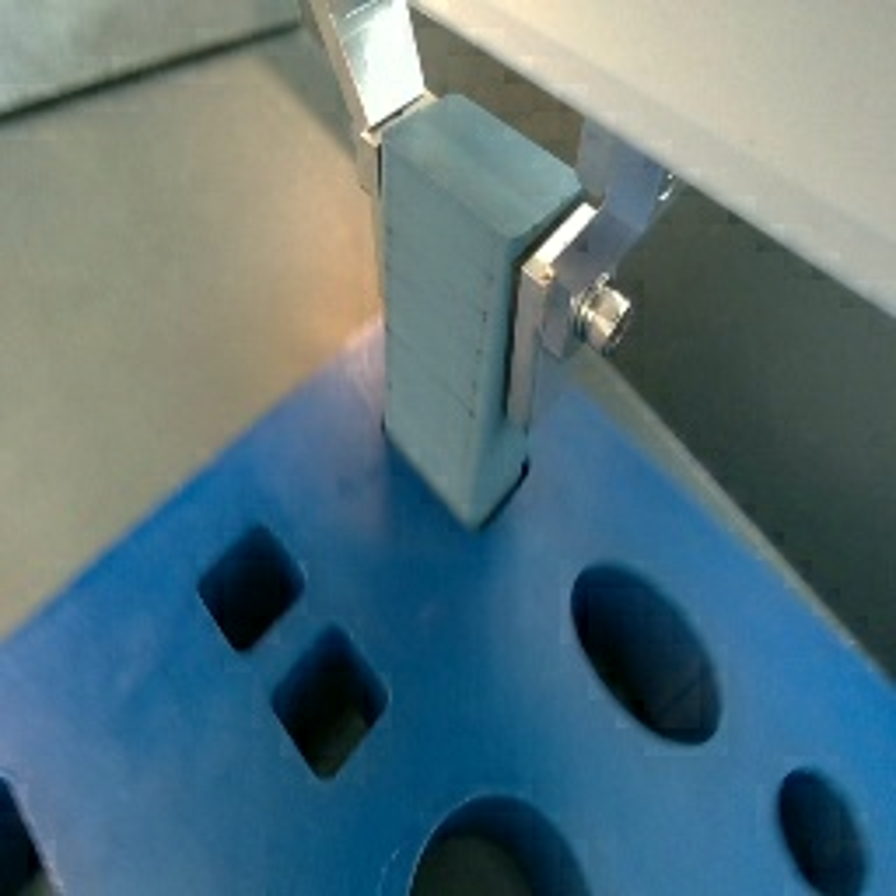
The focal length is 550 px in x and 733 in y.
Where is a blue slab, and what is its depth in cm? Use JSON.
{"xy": [145, 750], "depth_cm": 12.7}
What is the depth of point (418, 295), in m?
0.13
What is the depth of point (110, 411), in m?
0.23
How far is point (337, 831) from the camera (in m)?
0.12
